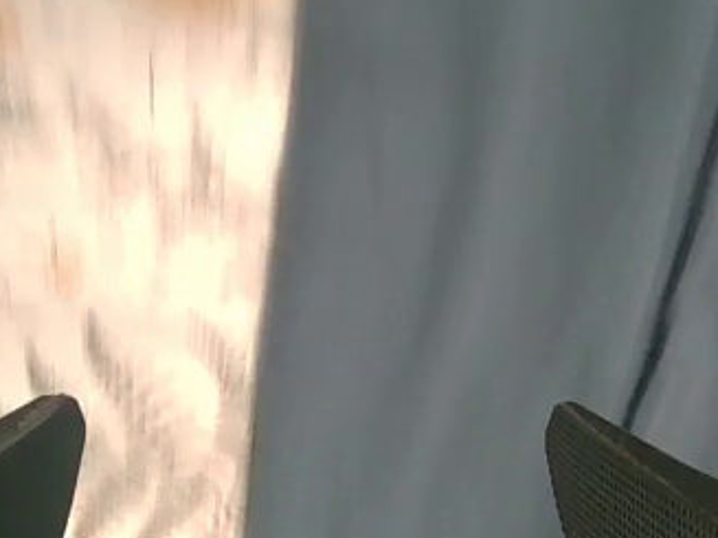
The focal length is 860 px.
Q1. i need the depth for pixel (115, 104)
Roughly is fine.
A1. 22 centimeters

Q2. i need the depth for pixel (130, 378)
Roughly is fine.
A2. 25 centimeters

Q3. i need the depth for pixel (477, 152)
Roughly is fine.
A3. 25 centimeters

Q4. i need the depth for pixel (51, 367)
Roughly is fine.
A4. 25 centimeters

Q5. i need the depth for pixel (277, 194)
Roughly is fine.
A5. 24 centimeters

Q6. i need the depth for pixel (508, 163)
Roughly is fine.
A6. 25 centimeters

